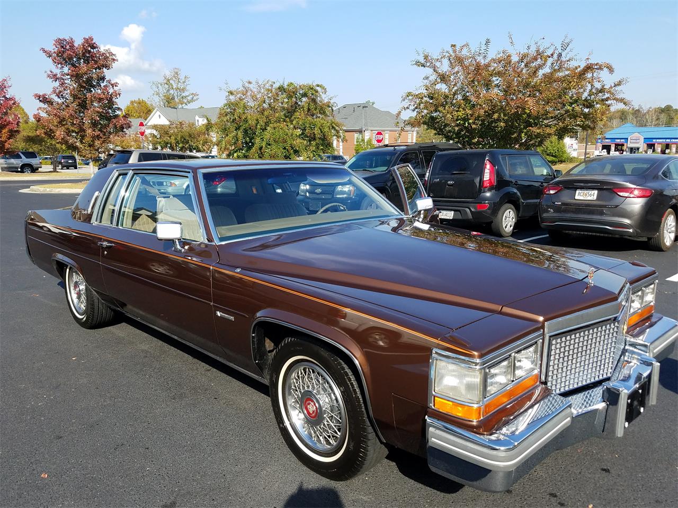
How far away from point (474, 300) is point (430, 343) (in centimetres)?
40

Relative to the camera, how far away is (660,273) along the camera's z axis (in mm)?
6832

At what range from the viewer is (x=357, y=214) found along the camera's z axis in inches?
159

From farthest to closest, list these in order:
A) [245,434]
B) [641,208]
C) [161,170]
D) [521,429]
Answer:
[641,208]
[161,170]
[245,434]
[521,429]

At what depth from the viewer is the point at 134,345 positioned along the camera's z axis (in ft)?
15.5

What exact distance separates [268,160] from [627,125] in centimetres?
5629

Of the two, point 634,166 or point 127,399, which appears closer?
point 127,399

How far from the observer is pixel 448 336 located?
84.5 inches

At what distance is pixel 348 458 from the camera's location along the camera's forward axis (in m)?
2.59

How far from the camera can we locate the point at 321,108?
67.3 ft

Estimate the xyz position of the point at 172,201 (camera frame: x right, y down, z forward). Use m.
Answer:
(-1.27, -0.40, 3.90)

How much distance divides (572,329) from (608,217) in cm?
626

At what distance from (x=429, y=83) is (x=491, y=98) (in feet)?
8.36

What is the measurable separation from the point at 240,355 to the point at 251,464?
25.1 inches

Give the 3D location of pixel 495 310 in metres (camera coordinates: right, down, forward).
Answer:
(0.72, 0.26, 2.34)

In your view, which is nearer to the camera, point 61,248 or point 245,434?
point 245,434

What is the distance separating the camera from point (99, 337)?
4941mm

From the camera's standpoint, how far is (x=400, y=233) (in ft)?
11.8

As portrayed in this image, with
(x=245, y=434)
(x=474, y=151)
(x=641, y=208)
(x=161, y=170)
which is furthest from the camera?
(x=474, y=151)

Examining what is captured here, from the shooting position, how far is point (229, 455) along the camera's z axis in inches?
118

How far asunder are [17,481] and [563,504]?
2.86m

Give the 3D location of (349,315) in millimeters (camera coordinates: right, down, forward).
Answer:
(49, 294, 2438)
